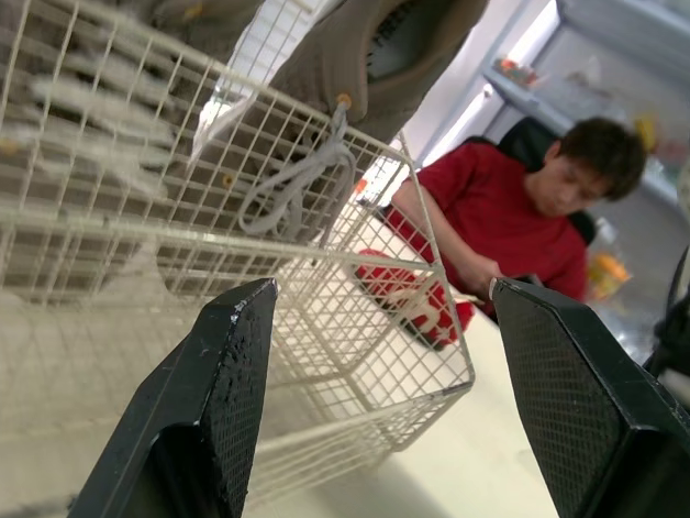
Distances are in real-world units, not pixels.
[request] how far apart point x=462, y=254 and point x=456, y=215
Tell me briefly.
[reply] Around 144 millimeters, point to point.
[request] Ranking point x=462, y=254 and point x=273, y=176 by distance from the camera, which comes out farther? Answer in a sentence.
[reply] Point x=462, y=254 is the more distant one.
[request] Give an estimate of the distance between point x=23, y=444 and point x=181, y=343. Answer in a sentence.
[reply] It's about 178 millimeters.
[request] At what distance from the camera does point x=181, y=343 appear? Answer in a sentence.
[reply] The camera is 72 millimeters from point x=181, y=343.
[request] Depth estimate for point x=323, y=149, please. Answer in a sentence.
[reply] The depth is 214 millimeters.
